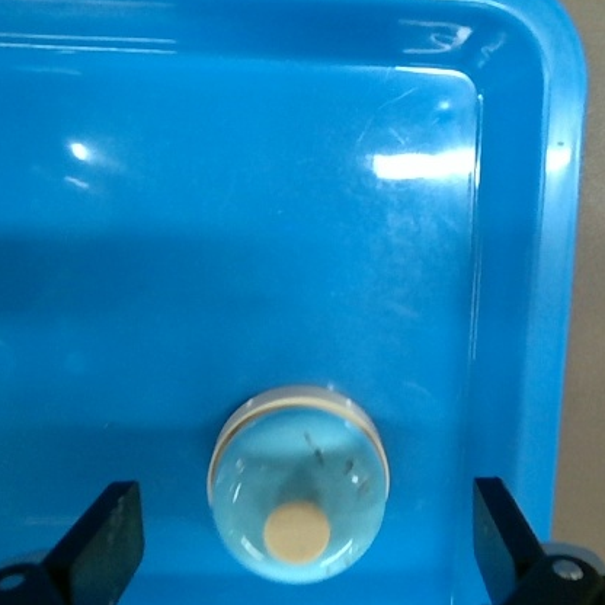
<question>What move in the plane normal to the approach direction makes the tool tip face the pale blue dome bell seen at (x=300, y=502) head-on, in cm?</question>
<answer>Left 0.2 cm; down 0.8 cm</answer>
